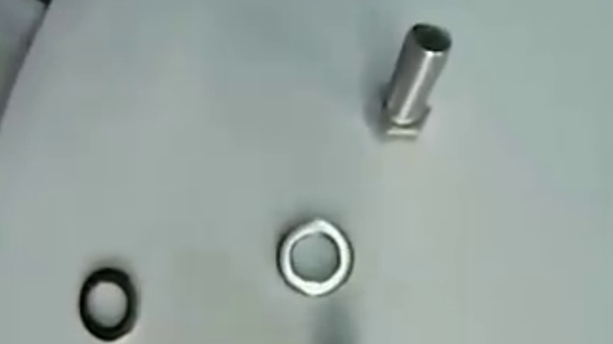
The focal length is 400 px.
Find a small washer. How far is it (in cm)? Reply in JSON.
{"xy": [311, 286], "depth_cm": 18.0}
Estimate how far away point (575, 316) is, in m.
0.186
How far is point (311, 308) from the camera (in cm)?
17.9
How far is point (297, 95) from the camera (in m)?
0.209
